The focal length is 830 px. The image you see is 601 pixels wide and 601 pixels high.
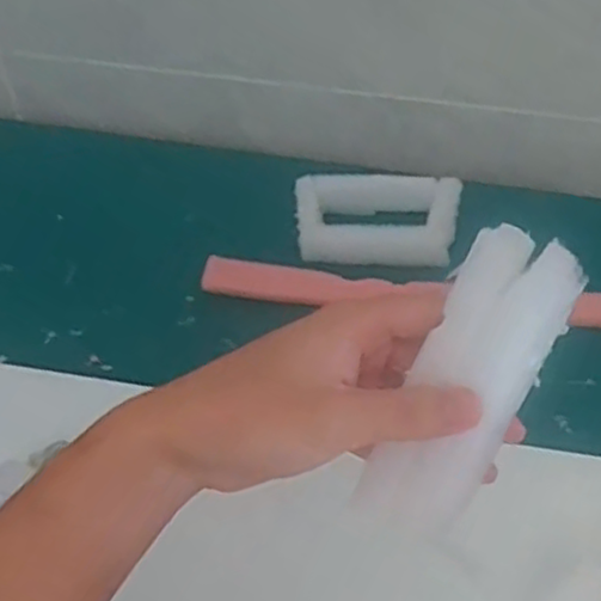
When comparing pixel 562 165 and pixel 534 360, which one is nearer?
pixel 534 360

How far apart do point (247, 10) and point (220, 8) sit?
24 mm

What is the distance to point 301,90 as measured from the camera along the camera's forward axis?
75.4cm

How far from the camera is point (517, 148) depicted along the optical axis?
2.406ft

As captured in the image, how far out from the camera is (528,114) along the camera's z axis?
708 mm

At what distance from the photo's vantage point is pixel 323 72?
0.732 meters

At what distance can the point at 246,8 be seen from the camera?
2.363ft

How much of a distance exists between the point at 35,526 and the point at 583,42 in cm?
55.6

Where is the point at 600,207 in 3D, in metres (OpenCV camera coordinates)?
(0.242, -0.076, 0.640)

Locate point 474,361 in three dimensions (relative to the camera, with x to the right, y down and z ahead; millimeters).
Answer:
(68, 23, 312)

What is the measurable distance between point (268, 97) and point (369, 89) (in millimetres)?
103

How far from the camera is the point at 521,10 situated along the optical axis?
0.645 meters

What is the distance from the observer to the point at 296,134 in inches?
31.07

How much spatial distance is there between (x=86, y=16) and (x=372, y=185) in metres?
0.295

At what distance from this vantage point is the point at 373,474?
1.122 ft

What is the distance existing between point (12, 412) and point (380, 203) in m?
0.311

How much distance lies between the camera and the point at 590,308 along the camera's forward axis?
0.598m

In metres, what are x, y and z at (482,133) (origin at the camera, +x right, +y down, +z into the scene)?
(0.164, -0.150, 0.731)

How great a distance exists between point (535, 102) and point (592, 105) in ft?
0.160
